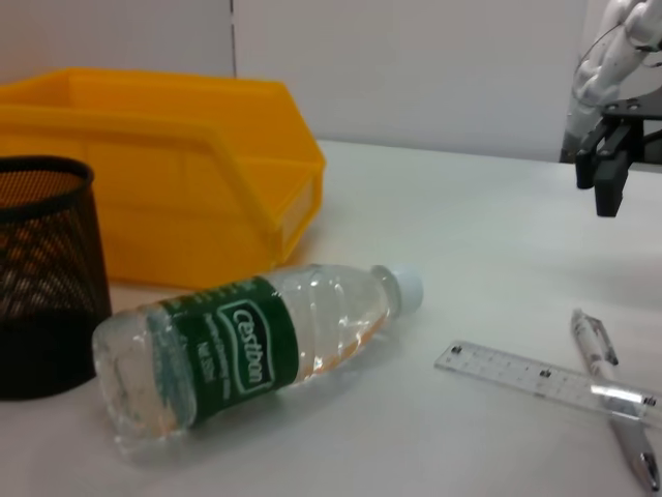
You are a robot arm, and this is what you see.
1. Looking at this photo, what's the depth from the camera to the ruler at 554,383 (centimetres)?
About 34.2 centimeters
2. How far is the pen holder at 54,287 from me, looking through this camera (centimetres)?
About 30.9 centimeters
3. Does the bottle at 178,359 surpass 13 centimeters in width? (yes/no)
No
